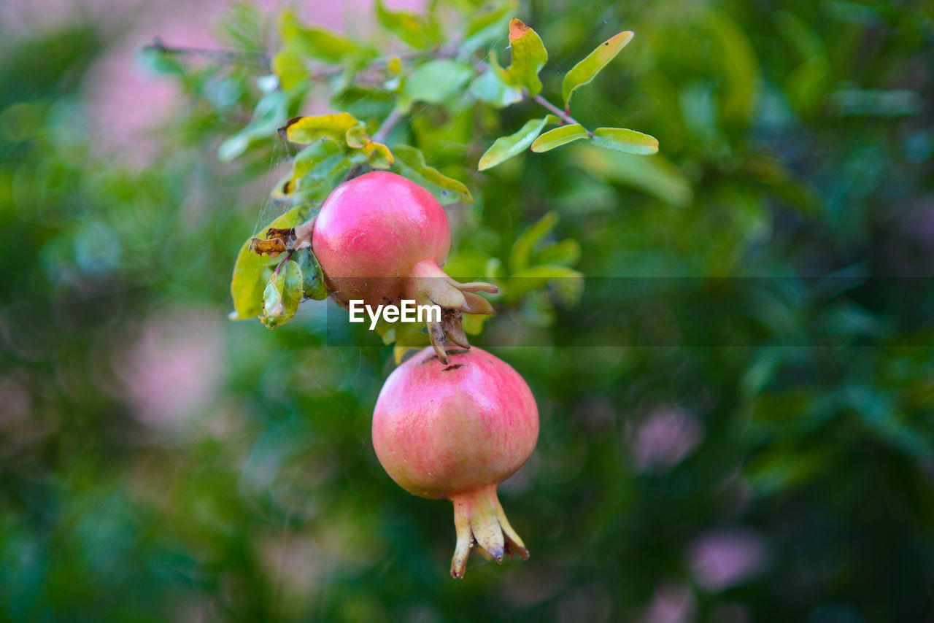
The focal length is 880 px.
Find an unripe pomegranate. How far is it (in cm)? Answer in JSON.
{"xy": [459, 440], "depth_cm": 27.4}
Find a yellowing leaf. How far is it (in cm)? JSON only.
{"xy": [255, 269], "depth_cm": 31.6}
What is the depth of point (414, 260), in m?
0.284
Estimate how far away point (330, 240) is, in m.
0.280
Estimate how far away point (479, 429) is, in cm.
27.5
